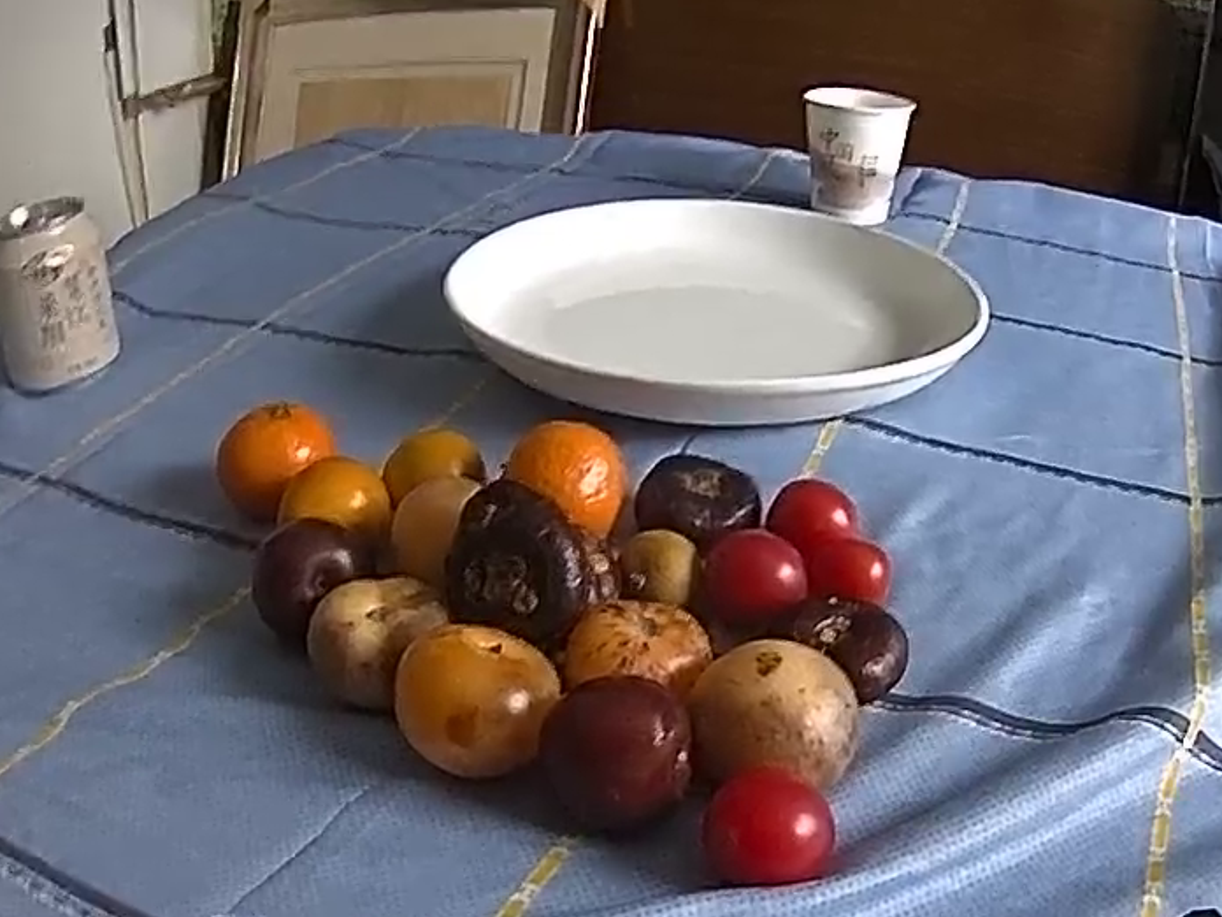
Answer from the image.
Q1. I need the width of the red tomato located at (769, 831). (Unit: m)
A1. That'd be about 0.031 metres.

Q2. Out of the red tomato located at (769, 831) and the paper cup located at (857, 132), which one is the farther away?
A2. The paper cup is the farther one.

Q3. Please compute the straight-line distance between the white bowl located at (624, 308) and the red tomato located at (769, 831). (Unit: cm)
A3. Estimated: 36.7 centimetres.

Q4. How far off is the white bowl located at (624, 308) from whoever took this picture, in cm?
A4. It's 54.3 centimetres away.

